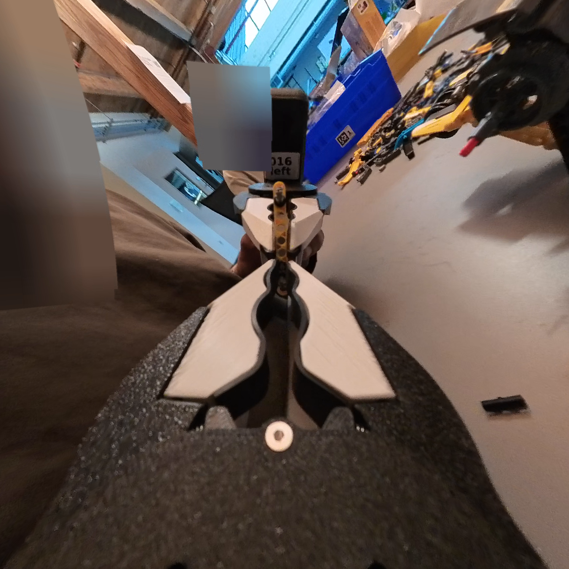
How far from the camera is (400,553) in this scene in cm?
3.8

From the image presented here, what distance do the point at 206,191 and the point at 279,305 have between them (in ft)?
17.413

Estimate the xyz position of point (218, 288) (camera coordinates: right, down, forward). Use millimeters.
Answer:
(-80, 5, 289)

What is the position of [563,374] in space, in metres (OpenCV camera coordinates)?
(0.123, 0.040, 0.105)

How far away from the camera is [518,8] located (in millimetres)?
83

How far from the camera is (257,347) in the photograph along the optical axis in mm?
78

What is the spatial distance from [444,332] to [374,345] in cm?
10.7

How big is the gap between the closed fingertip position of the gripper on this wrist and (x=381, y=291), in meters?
0.115

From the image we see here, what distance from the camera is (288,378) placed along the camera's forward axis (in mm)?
245

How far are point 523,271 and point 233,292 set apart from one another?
6.67 inches

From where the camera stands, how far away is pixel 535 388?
109mm

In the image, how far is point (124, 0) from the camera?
9.582 feet

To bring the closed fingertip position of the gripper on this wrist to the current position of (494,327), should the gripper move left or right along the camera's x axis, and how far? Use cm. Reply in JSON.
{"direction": "right", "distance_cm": 12.0}

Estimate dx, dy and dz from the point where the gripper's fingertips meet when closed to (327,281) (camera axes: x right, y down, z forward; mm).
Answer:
(54, 11, 149)

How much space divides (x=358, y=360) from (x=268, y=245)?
9.5 centimetres

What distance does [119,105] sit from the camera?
3977 mm

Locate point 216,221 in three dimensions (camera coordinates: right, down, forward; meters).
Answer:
(-1.359, -1.247, 4.750)

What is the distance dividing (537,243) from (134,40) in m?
5.285

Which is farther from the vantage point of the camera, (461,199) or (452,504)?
(461,199)

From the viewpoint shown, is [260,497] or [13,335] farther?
[13,335]

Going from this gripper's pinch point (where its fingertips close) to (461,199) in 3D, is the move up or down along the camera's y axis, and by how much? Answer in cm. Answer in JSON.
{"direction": "up", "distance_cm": 6.2}

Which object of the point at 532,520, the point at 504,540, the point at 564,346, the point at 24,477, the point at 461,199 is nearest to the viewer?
the point at 504,540

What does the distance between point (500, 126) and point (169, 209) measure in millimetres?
4641

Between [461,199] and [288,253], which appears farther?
[461,199]

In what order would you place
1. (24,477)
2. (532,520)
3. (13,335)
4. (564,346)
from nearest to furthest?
(532,520) < (564,346) < (24,477) < (13,335)

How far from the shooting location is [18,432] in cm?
13.8

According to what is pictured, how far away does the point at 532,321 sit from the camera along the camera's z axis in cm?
12.5
